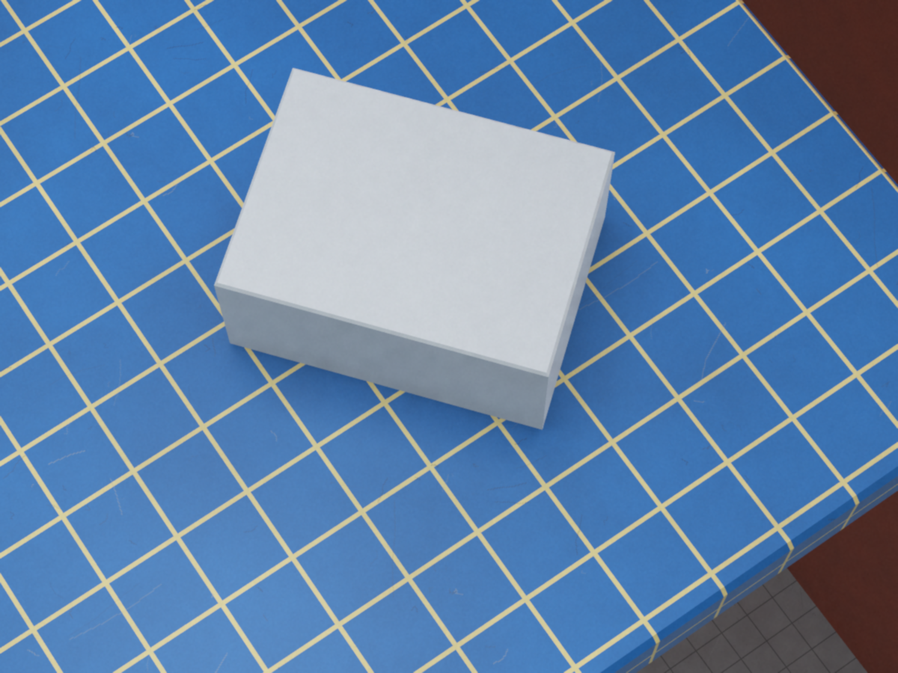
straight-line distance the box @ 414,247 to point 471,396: 0.048 m
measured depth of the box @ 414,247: 0.581 m
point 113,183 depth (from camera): 0.638 m
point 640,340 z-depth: 0.619 m
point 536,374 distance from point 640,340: 0.061 m
